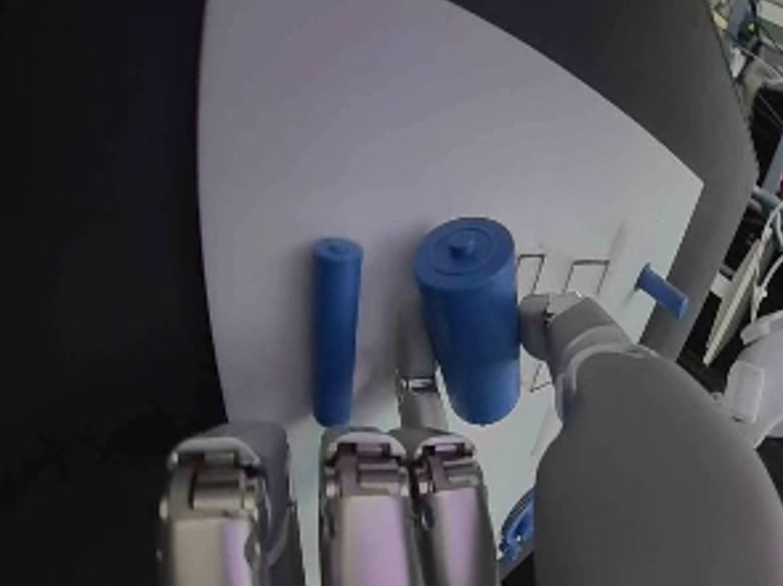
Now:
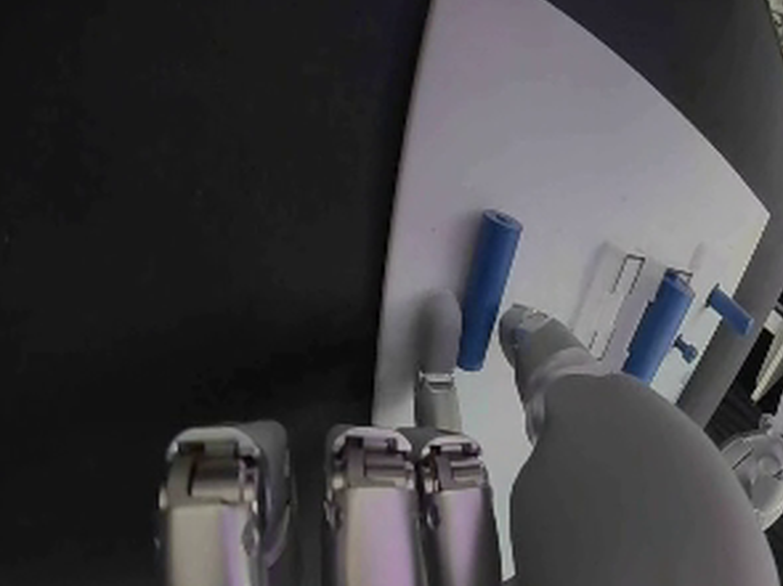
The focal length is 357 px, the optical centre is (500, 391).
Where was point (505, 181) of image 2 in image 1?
[348, 200]
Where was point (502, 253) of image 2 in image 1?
[342, 288]
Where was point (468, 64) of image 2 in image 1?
[275, 74]
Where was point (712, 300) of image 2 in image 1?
[642, 283]
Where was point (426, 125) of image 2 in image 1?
[231, 161]
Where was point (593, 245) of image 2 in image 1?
hidden
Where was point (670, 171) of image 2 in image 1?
[575, 150]
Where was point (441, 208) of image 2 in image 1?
[270, 250]
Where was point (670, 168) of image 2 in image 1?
[574, 147]
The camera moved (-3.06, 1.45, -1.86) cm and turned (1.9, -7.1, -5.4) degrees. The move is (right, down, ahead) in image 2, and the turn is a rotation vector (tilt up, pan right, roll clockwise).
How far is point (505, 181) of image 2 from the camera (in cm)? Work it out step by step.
In image 1: (348, 200)
Lens distortion: too large to triangulate
Depth ≈ 12.0 cm
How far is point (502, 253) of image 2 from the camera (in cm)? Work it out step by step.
In image 1: (342, 288)
Lens distortion: too large to triangulate
Depth ≈ 11.9 cm
